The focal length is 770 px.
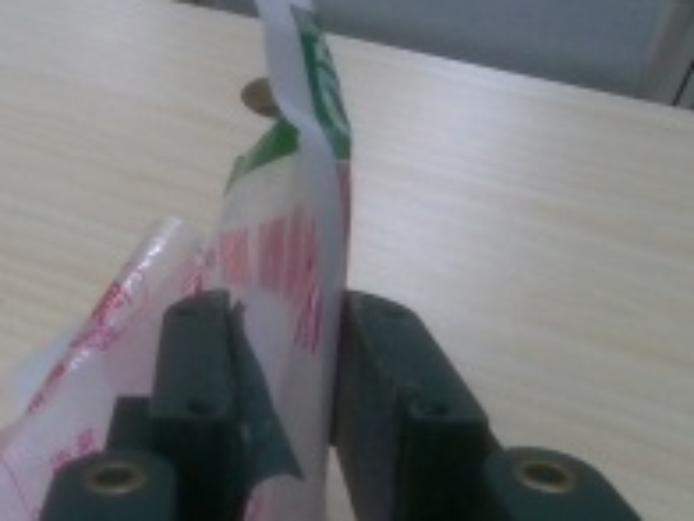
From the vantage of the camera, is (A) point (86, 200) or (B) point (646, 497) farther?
(A) point (86, 200)

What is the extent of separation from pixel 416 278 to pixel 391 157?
0.278 ft

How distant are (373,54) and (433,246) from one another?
0.173 m

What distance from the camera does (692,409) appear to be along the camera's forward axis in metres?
0.266

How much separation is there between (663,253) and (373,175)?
11.9 centimetres

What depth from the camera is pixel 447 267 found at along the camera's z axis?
30.7cm

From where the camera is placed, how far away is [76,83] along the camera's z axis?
1.280ft

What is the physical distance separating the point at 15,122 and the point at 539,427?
270 mm

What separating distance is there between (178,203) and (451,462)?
0.262m

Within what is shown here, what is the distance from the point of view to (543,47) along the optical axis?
2.100 m

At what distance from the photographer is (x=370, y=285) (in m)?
0.293

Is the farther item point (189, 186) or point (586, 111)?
point (586, 111)

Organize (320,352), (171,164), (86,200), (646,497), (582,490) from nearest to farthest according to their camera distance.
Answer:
(582,490), (320,352), (646,497), (86,200), (171,164)

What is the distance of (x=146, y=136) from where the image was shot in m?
0.358

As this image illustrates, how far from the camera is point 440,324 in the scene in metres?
0.281

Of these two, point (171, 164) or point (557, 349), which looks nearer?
point (557, 349)

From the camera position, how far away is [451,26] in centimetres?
216.0

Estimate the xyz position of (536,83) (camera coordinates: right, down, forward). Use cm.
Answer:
(9.8, -9.4, 43.9)

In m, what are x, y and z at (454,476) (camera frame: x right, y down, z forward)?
(0.010, 0.020, 0.074)

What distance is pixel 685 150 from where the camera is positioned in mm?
397

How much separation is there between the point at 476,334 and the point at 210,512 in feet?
0.708

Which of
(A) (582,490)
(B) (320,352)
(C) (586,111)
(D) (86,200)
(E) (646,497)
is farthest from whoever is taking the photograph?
(C) (586,111)

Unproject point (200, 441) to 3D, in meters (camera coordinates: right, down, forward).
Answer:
(-0.014, 0.017, 0.071)
